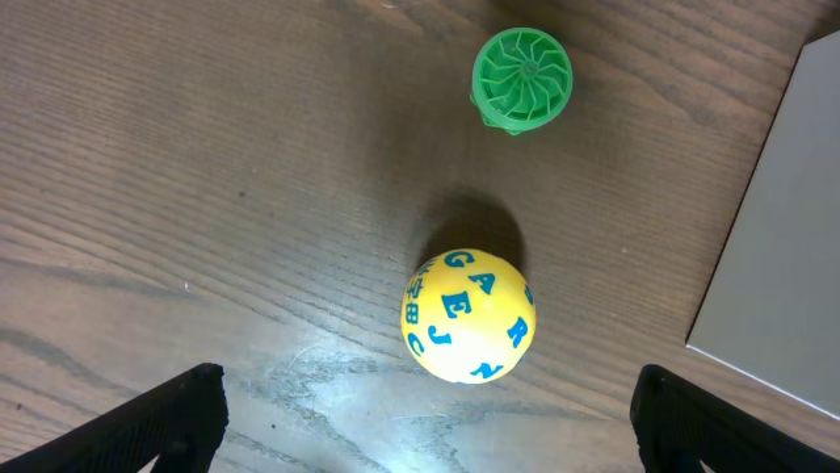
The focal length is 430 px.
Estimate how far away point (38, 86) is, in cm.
23.6
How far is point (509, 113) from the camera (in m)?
0.22
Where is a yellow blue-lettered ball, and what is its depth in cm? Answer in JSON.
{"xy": [467, 321], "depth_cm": 18.3}
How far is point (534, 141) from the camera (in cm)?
24.4
